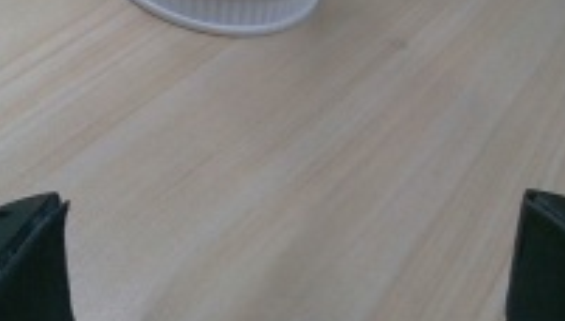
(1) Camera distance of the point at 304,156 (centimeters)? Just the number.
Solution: 17.5
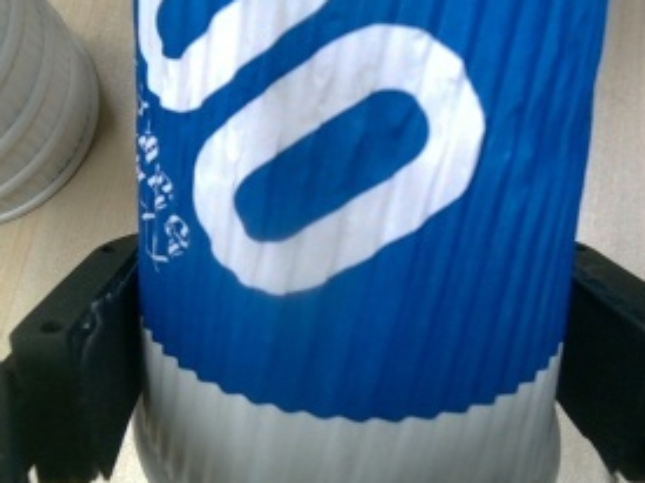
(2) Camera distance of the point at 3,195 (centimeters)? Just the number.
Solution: 13.9
